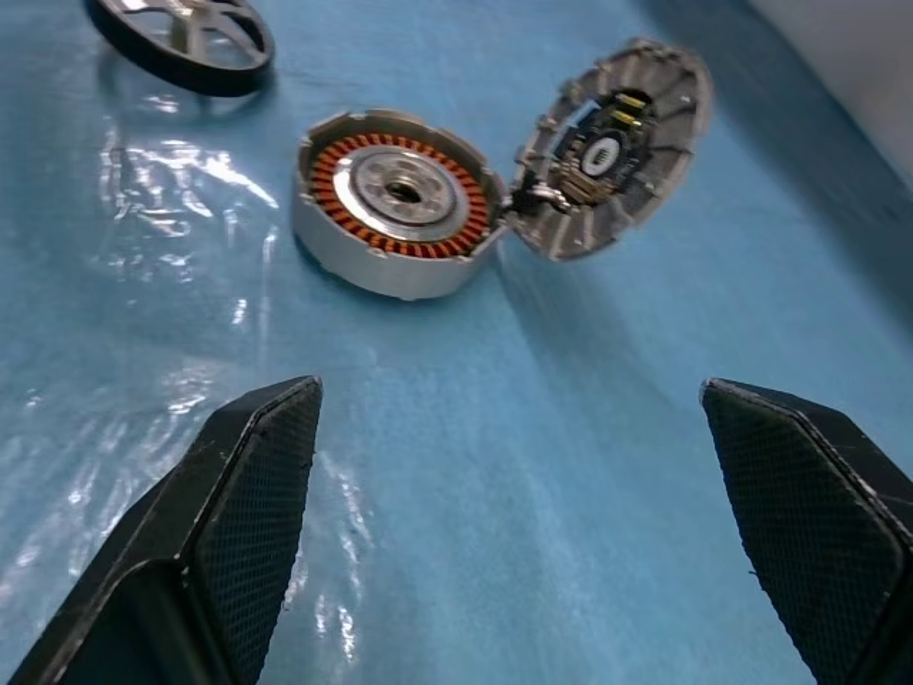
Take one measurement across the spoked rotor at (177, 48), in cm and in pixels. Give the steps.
Physical span ≈ 7.4 cm
Edge pixels: (116, 48), (274, 48)
Span in pixels = 274 - 116 = 158 px
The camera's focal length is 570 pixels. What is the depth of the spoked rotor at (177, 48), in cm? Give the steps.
Distance from the camera = focal length · physical span / span in pixels = 570 · 7.4 / 158 = 26.7 cm
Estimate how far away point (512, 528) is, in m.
0.202
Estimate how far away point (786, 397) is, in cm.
8.6
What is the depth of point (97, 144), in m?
0.239
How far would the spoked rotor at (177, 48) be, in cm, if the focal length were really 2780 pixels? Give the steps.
Distance from the camera = focal length · physical span / span in pixels = 2780 · 7.4 / 158 = 130.2 cm
